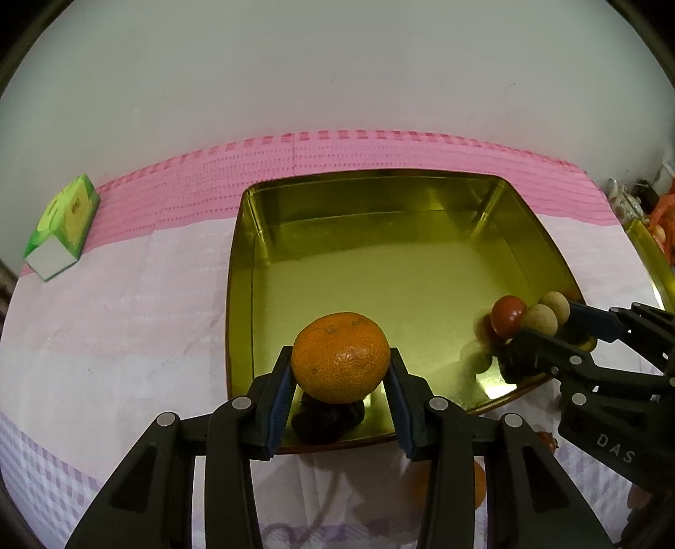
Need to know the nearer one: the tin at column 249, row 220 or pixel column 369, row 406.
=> Pixel column 369, row 406 is the nearer one.
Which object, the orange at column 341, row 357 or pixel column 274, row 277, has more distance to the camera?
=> Looks like pixel column 274, row 277.
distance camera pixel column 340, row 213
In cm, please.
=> I'd estimate 21.9cm.
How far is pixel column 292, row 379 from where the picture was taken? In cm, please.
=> That's 10.2cm.
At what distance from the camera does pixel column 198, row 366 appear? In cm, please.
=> I'd say 15.3cm.
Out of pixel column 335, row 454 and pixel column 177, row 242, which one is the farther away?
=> Looks like pixel column 177, row 242.
